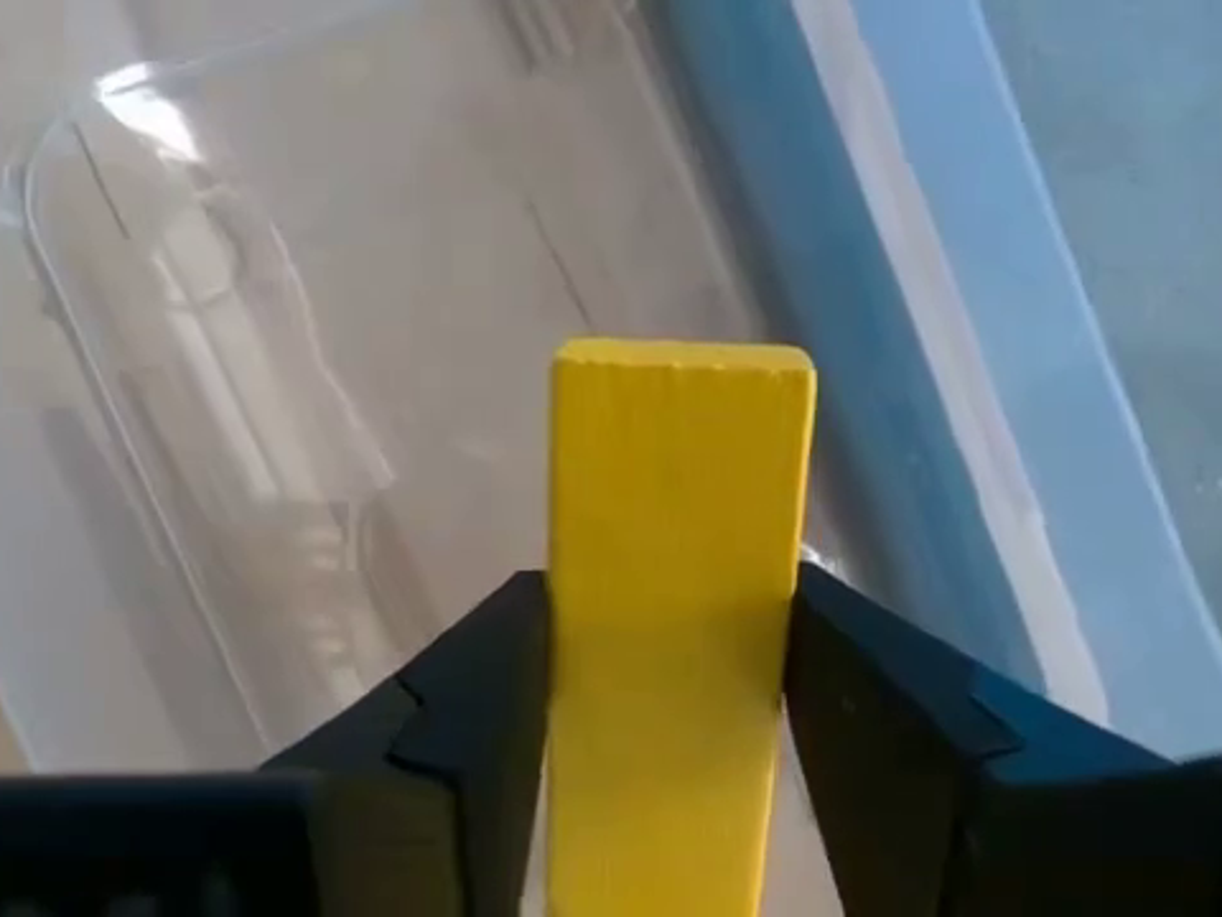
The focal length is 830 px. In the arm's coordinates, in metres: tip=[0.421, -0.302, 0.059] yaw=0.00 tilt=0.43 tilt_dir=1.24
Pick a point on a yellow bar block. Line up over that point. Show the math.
Yellow bar block: pixel (681, 485)
Where the gripper would land: (666, 602)
Error right in the picture ≈ -0.003 m
Error up in the picture ≈ 0.015 m
Picture right, in the arm's axes = (cos(yaw), sin(yaw)) = (cos(0.00), sin(0.00)) = (1.000, 0.000)
Picture up, in the arm's axes = (-sin(yaw), cos(yaw)) = (0.000, 1.000)
Move = error right * picture right + error up * picture up = -0.003 * (1.000, 0.000) + 0.015 * (0.000, 1.000) = (-0.003, 0.015) m
Goal = tip + move = (0.421, -0.302) + (-0.003, 0.015) = (0.418, -0.287) m
Length of the move = sqrt((-0.003)^2 + 0.015^2) = 0.015 m
Lined up before moving (within 0.02 m)? 0.015 < 0.02, so yes
